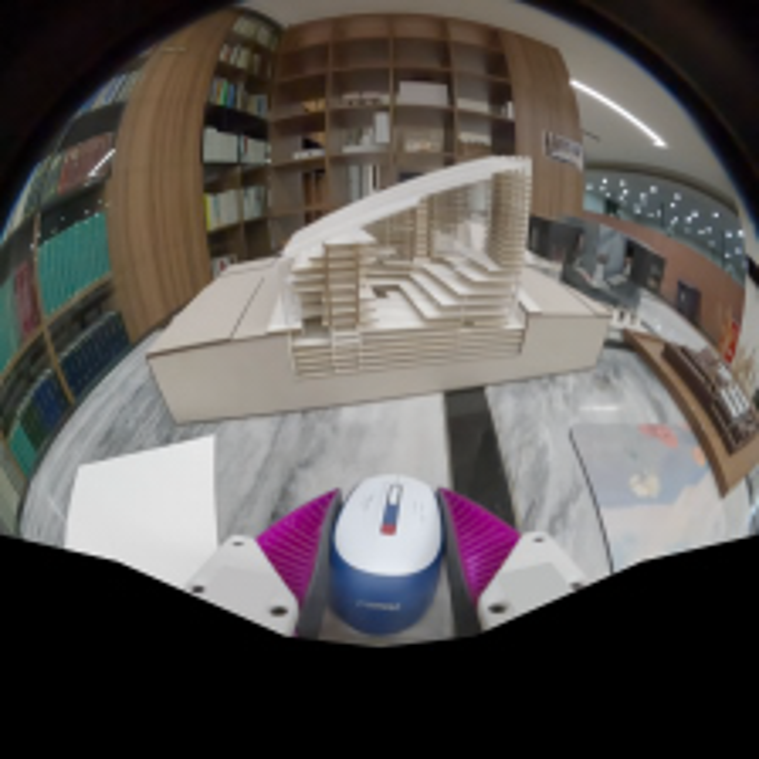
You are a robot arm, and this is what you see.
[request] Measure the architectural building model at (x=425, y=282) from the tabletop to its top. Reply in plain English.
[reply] It stands 222 millimeters high.
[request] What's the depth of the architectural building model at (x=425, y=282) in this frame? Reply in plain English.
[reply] Approximately 297 millimeters.
